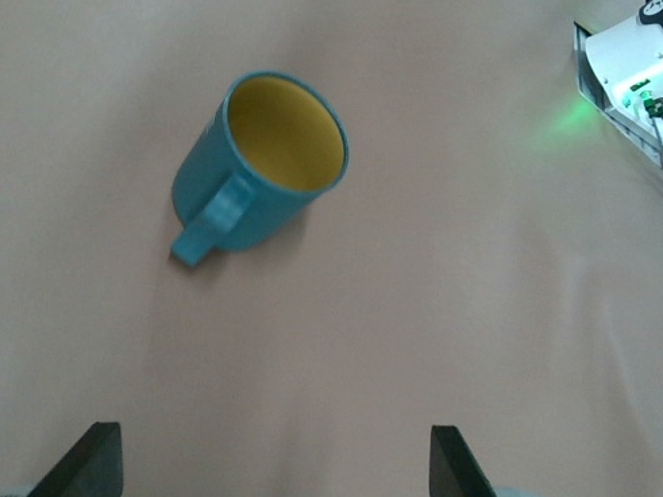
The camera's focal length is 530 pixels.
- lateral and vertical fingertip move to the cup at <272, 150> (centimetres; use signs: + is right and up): [-1.5, 10.4]
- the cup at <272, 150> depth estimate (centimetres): 34.6
